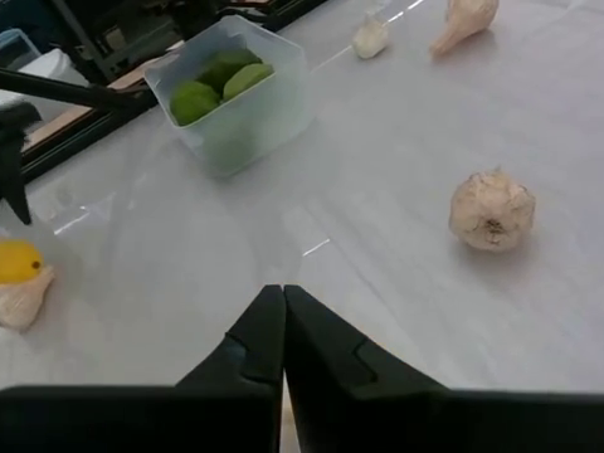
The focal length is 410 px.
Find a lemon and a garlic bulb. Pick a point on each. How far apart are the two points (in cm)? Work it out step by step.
Lemon: at (6, 264), depth ≈ 35.2 cm
Garlic bulb: at (492, 201), depth ≈ 20.5 cm
Offset across the image ≈ 33.5 cm
Depth offset = 35.2 - 20.5 = 14.7 cm
Total distance = √(offset across the image² + depth offset²) = √(33.5² + 14.7²) = 36.6 cm
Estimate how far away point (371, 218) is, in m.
0.278
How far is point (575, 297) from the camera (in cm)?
19.7
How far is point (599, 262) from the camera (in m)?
0.203
